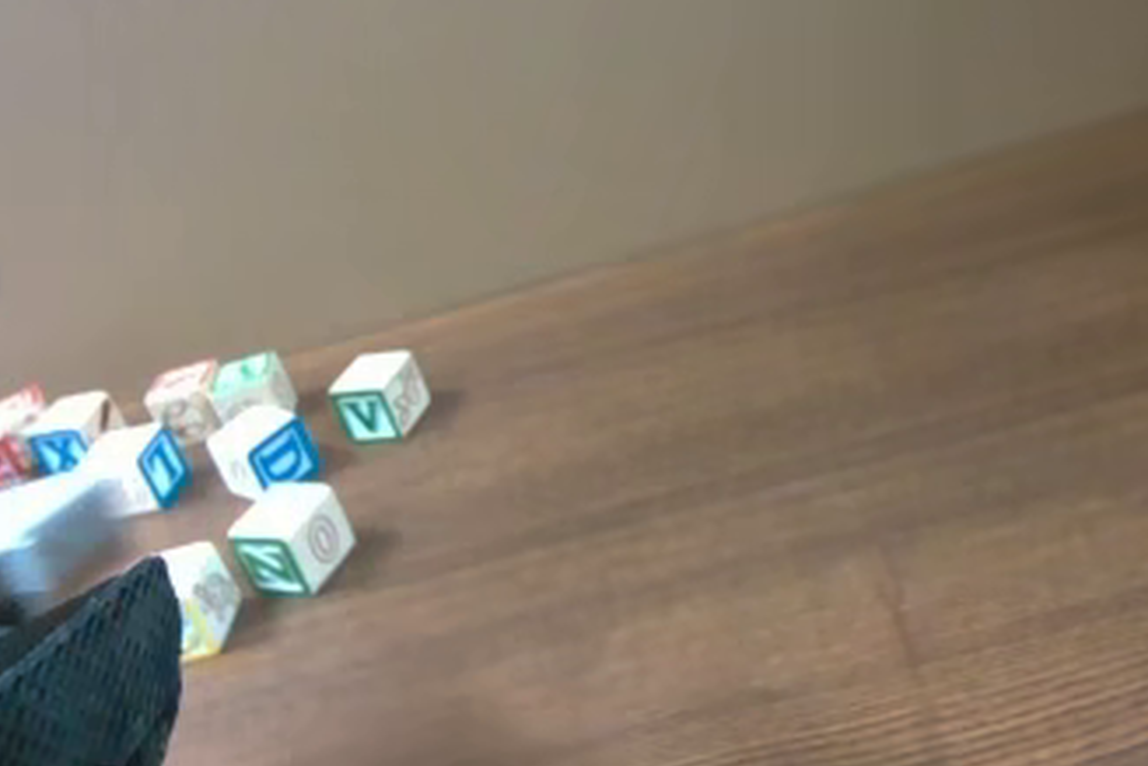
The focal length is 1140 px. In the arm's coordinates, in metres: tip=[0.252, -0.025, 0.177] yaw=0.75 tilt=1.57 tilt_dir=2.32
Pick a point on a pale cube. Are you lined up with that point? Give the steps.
Pale cube: pixel (260, 449)
Where the gripper would land if it went straight down: below the picture
Gap right in the picture: about -0.249 m
Gap up in the picture: about 0.330 m
Picture right, in the arm's axes = (cos(yaw), sin(yaw)) = (cos(0.75), sin(0.75)) = (0.732, 0.682)
Picture up, in the arm's axes = (-sin(yaw), cos(yaw)) = (-0.682, 0.732)
Move = gap right * picture right + gap up * picture up = -0.249 * (0.732, 0.682) + 0.330 * (-0.682, 0.732) = (-0.407, 0.072) m
Goal = tip + move = (0.252, -0.025) + (-0.407, 0.072) = (-0.155, 0.047) m
Distance to move = sqrt((-0.407)^2 + 0.072^2) = 0.413 m
Lined up (within 0.02 m)? 0.413 >= 0.02, so no
